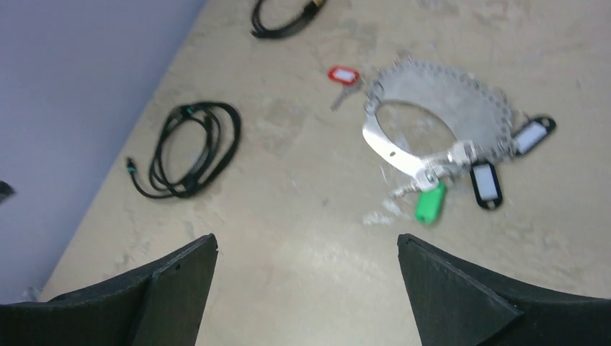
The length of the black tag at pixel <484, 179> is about 5 cm.
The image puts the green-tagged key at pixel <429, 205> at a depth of 31 cm.
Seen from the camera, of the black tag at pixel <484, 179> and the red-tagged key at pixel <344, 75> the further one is the red-tagged key.
